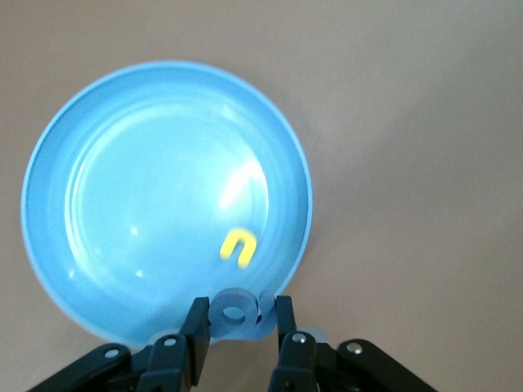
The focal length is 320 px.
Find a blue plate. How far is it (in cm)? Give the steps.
Position in the image: (167, 192)
Endpoints: (27, 247), (298, 143)
Apparent size = √((298 - 27)² + (247 - 143)²) = 290 px
Real size ≈ 19.6 cm
Depth = focal length × real size / apparent size = 320 × 19.6 / 290 = 21.6 cm
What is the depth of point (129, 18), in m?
0.25
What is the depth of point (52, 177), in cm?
22.3
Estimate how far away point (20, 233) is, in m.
0.23
